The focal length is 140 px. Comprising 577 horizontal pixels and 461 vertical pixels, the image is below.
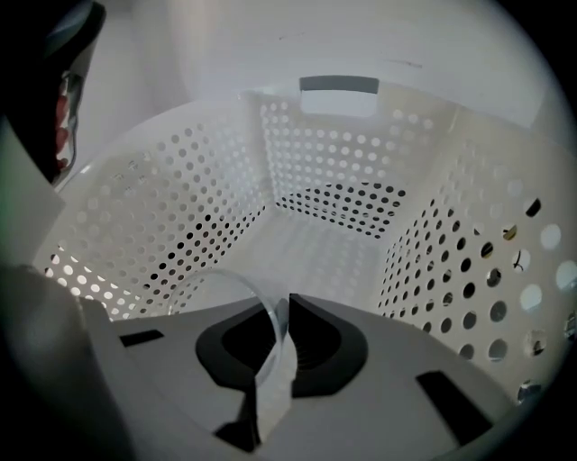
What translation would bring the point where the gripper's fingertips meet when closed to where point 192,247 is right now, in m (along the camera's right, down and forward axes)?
(-0.116, -0.029, 0.044)

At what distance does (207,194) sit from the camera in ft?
0.49

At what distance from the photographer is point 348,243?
21.9 centimetres

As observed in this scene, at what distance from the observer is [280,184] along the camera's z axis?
23.1cm

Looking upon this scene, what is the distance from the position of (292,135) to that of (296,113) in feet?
0.09

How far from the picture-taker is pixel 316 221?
24.6 cm

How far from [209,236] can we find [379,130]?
0.24 metres

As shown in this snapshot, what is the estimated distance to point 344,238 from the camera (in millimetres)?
225

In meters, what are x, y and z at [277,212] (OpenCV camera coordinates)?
(-0.025, -0.031, 0.275)

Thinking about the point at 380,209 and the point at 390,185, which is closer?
the point at 390,185

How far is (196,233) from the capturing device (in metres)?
0.15

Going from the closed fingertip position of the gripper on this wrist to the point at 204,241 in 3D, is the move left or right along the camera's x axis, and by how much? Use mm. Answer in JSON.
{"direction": "left", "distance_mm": 107}

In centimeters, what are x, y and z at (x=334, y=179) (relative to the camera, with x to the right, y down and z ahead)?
(6.0, -6.6, 17.4)

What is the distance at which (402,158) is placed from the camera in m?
0.11

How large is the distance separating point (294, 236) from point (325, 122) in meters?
0.18

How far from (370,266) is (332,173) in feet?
0.50

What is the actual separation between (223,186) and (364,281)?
0.797 feet

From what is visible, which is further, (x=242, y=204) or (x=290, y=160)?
(x=242, y=204)

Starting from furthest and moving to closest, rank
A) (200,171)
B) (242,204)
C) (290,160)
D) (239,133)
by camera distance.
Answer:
(242,204) > (290,160) > (239,133) > (200,171)

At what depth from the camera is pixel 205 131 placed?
116mm

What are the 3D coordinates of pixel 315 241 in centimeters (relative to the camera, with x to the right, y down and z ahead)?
(4.4, 2.3, 23.1)

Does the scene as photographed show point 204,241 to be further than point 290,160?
No

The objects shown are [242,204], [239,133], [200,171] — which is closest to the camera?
[200,171]

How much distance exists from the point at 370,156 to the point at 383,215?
0.285 feet

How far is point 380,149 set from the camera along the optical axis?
11.7cm

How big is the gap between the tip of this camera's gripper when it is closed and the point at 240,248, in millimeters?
149
